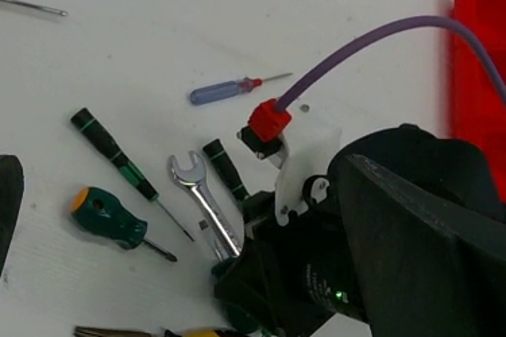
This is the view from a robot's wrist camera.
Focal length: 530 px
Input: If a horizontal line sweeps down the photo from its top edge, which would it touch first, the thin blue screwdriver @ [230, 88] or the green screwdriver @ [101, 215]?
Output: the thin blue screwdriver
Input: Viewing this image upside down (turned, not mirrored), which side of the thin blue screwdriver @ [230, 88] is the green screwdriver @ [101, 215] on, right or left?
Output: right
Input: If a scanner bar swept this photo starting at its right side, which would it pass over later, the thin blue screwdriver @ [230, 88] or the green screwdriver @ [101, 215]?
Output: the green screwdriver
